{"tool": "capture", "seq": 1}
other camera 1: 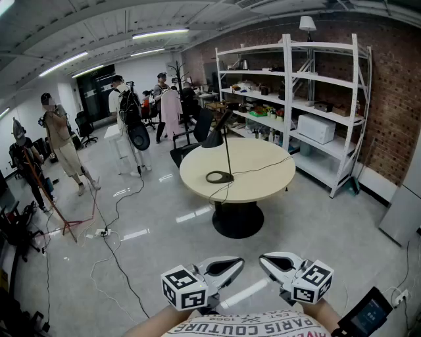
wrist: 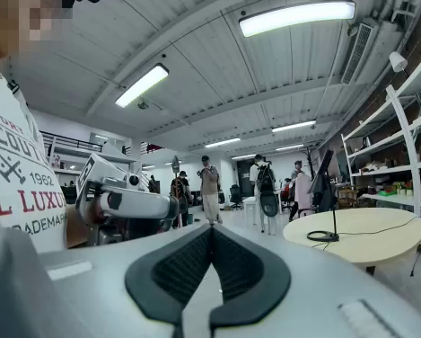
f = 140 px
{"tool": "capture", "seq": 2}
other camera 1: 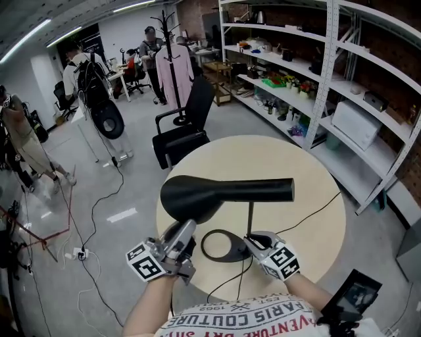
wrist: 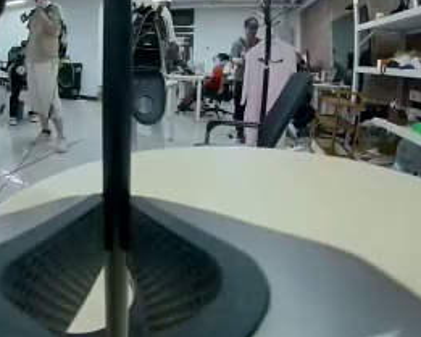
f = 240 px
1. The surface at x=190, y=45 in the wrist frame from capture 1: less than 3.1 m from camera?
Yes
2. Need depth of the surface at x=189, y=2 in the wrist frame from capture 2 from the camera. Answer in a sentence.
Along the camera's viewing axis, the surface at x=189, y=2 in the wrist frame from capture 2 is 3.99 m out.
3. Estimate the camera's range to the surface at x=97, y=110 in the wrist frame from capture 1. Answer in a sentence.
The camera sees the surface at x=97, y=110 in the wrist frame from capture 1 at a depth of 2.34 m.
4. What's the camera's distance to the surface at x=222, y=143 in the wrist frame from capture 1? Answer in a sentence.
The z-distance from the camera to the surface at x=222, y=143 in the wrist frame from capture 1 is 4.10 m.
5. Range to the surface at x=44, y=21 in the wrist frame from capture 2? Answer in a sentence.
The distance between the lens and the surface at x=44, y=21 in the wrist frame from capture 2 is 1.66 m.
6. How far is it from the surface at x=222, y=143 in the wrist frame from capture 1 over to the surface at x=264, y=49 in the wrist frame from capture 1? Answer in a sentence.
The segment joining the surface at x=222, y=143 in the wrist frame from capture 1 and the surface at x=264, y=49 in the wrist frame from capture 1 has a length of 2.87 m.
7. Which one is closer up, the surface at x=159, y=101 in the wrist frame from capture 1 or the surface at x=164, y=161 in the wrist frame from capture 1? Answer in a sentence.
The surface at x=159, y=101 in the wrist frame from capture 1 and the surface at x=164, y=161 in the wrist frame from capture 1 differ in depth, and the closer of them is the surface at x=159, y=101 in the wrist frame from capture 1.
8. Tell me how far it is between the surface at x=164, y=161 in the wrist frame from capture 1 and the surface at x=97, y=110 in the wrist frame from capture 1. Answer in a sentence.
The real-world distance between the surface at x=164, y=161 in the wrist frame from capture 1 and the surface at x=97, y=110 in the wrist frame from capture 1 is approximately 3.80 m.
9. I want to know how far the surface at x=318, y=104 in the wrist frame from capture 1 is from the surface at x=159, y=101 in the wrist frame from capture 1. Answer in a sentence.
The distance of the surface at x=318, y=104 in the wrist frame from capture 1 from the surface at x=159, y=101 in the wrist frame from capture 1 is about 3.78 m.
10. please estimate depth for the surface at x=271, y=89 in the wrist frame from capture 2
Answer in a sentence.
Along the camera's viewing axis, the surface at x=271, y=89 in the wrist frame from capture 2 is 2.18 m out.
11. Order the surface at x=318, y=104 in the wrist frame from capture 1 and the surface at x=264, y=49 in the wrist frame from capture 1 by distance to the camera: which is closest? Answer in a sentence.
Between the surface at x=318, y=104 in the wrist frame from capture 1 and the surface at x=264, y=49 in the wrist frame from capture 1, the lens is nearest to the surface at x=264, y=49 in the wrist frame from capture 1.
